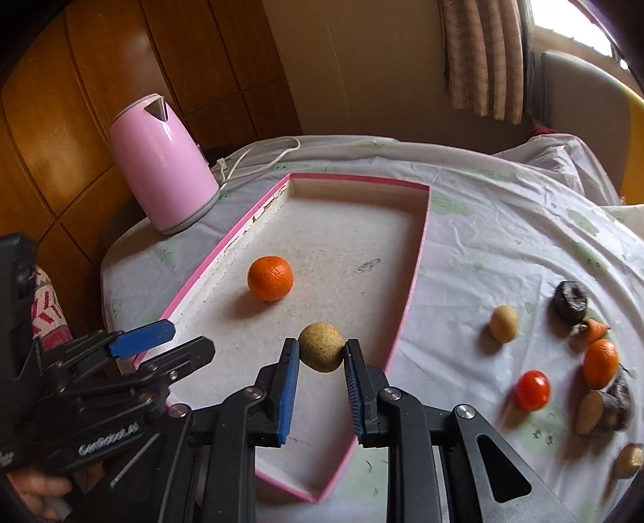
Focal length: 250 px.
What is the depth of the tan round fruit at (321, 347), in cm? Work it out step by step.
True span: about 2.5 cm
Edges: (321, 322), (321, 371)
Span in the image = 371 - 322 = 49 px
Distance from the camera = focal length * true span / span in the image = 250 * 2.5 / 49 = 12.8 cm
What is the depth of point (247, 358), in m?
0.186
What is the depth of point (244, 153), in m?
0.522
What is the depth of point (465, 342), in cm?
16.1
